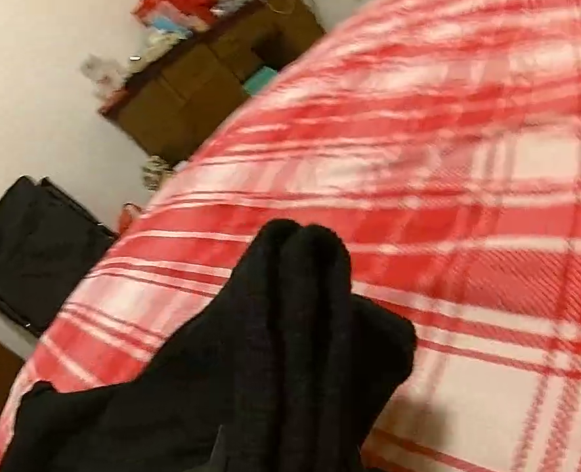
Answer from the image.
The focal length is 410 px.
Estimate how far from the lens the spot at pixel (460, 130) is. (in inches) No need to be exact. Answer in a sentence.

The spot at pixel (460, 130) has a depth from the camera of 10 in.

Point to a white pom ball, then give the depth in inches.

I can't see the white pom ball here.

